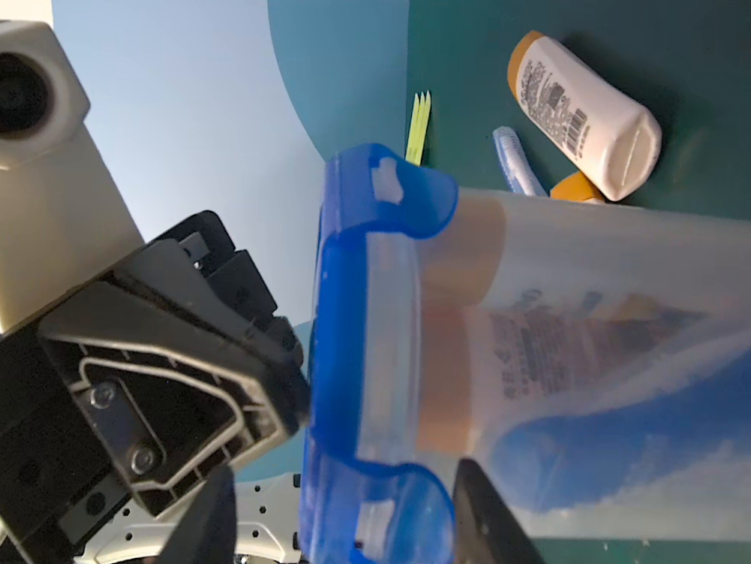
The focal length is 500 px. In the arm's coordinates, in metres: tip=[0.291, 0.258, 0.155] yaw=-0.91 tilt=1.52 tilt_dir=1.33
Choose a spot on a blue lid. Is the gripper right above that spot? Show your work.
Blue lid: at (383, 505)
Spot straight below the gripper: (345, 499)
Gap right in the picture ≈ 0.000 m
Gap up in the picture ≈ -0.001 m
Picture right, in the arm's axes = (cos(yaw), sin(yaw)) = (cos(-0.91), sin(-0.91)) = (0.614, -0.790)
Picture up, in the arm's axes = (-sin(yaw), cos(yaw)) = (0.790, 0.614)
Move = gap right · picture right + gap up · picture up = 0.000 · (0.614, -0.790) + (-0.001) · (0.790, 0.614) = (-0.001, -0.001) m
New position = tip + move = (0.291, 0.258) + (-0.001, -0.001) = (0.290, 0.257) m
Distance to move = √((-0.001)² + (-0.001)²) = 0.001 m
Lined up (within 0.02 m)? 0.001 < 0.02, so yes
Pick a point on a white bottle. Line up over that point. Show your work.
White bottle: at (603, 129)
Spot straight below the gripper: (345, 499)
Gap right in the picture ≈ -0.061 m (measured parallel to the ground, though from here the point appears right of the landing spot)
Gap up in the picture ≈ 0.123 m
Picture right, in the arm's axes = (cos(yaw), sin(yaw)) = (cos(-0.91), sin(-0.91)) = (0.614, -0.790)
Picture up, in the arm's axes = (-sin(yaw), cos(yaw)) = (0.790, 0.614)
Move = gap right · picture right + gap up · picture up = -0.061 · (0.614, -0.790) + 0.123 · (0.790, 0.614) = (0.060, 0.124) m
New position = tip + move = (0.291, 0.258) + (0.060, 0.124) = (0.351, 0.382) m
Distance to move = √(0.060² + 0.124²) = 0.138 m
Lined up before the move (within 0.02 m)? 0.138 ≥ 0.02, so no
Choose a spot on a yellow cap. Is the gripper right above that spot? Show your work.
Yellow cap: at (513, 69)
Spot straight below the gripper: (345, 499)
Gap right in the picture ≈ -0.124 m (measured parallel to the ground, though from here the point appears right of the landing spot)
Gap up in the picture ≈ 0.204 m
Picture right, in the arm's axes = (cos(yaw), sin(yaw)) = (cos(-0.91), sin(-0.91)) = (0.614, -0.790)
Picture up, in the arm's axes = (-sin(yaw), cos(yaw)) = (0.790, 0.614)
Move = gap right · picture right + gap up · picture up = -0.124 · (0.614, -0.790) + 0.204 · (0.790, 0.614) = (0.085, 0.223) m
New position = tip + move = (0.291, 0.258) + (0.085, 0.223) = (0.376, 0.481) m
Distance to move = √(0.085² + 0.223²) = 0.239 m
Lined up (within 0.02 m)? 0.239 ≥ 0.02, so no
